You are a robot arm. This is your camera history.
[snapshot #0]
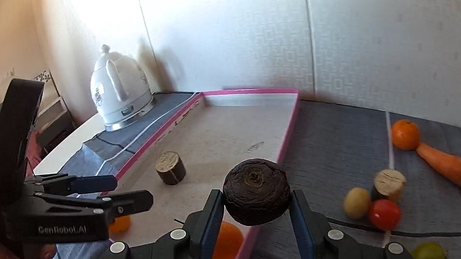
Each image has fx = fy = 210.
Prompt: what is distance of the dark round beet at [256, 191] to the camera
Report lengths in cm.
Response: 11.1 cm

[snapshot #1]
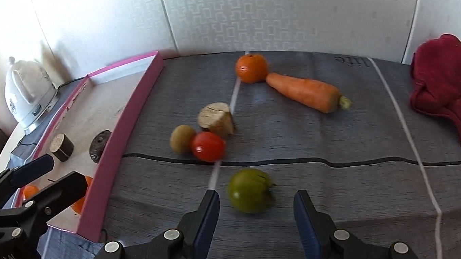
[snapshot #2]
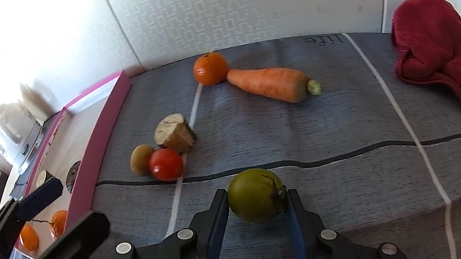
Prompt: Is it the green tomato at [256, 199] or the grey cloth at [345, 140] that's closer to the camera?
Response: the green tomato

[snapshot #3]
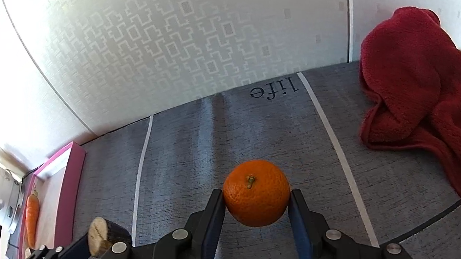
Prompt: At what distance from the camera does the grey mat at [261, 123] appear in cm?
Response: 20.5 cm

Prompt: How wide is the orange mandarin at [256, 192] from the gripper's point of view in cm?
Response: 3.6 cm

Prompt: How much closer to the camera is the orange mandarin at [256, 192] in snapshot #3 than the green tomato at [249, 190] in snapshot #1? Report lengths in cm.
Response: 3.2 cm

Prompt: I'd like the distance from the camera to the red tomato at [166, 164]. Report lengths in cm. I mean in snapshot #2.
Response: 14.7 cm

